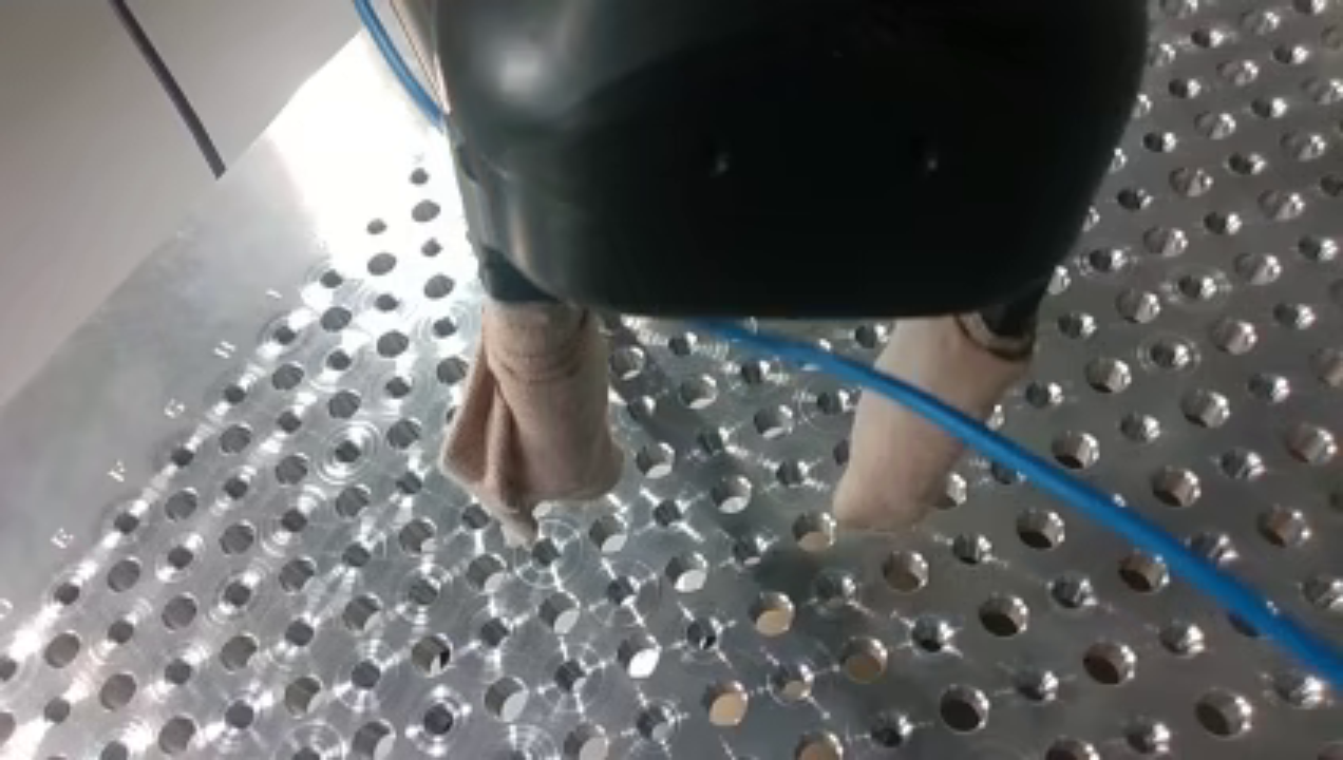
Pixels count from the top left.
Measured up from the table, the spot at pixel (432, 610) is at 0.000 meters.
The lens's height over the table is 0.190 meters.
